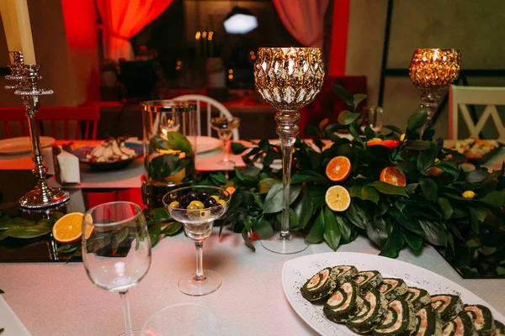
[request] What is the maximum extent of the gold crystal goblet candle holder seen at (288, 98) (mm)? Roughly is fine.
[reply] approximately 363 mm
[request] Check which of the gold crystal goblet candle holder seen at (288, 98) and the bowl of snacks seen at (109, 154) is farther from the camera.
[reply] the bowl of snacks
[request] Estimate the actual length of the silver candlestick holder seen at (32, 108). Report lengths in mm. Roughly is fine.
[reply] approximately 338 mm
[request] What is the real-world size of the bowl of snacks seen at (109, 154) at its longest (mm)? Roughly is fine.
[reply] approximately 184 mm
[request] Which has the larger depth value, the halved orange seen at (71, 228) or the napkin?
[reply] the napkin
[request] I'm curious how long the halved orange seen at (71, 228) is. Report lengths in mm. Roughly is fine.
[reply] approximately 79 mm
